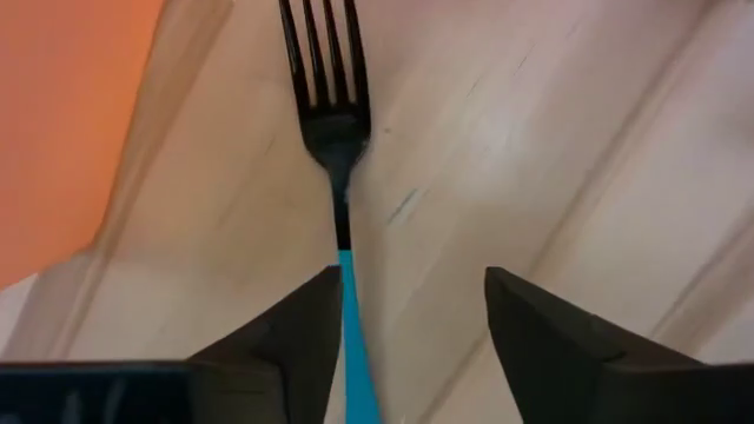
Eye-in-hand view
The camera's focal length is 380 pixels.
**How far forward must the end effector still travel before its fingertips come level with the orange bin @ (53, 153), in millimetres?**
18 millimetres

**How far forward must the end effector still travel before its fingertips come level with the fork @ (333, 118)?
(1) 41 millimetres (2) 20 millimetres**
(1)

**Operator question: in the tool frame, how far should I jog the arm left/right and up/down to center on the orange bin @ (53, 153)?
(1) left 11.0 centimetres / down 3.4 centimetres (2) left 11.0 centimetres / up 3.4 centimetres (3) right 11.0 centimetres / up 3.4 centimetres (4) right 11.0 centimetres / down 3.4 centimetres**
(2)

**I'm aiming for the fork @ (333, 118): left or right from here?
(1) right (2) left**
(2)

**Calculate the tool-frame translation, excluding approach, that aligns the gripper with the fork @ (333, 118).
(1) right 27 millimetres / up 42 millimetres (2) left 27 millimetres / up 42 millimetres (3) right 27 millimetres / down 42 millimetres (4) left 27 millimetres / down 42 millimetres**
(2)

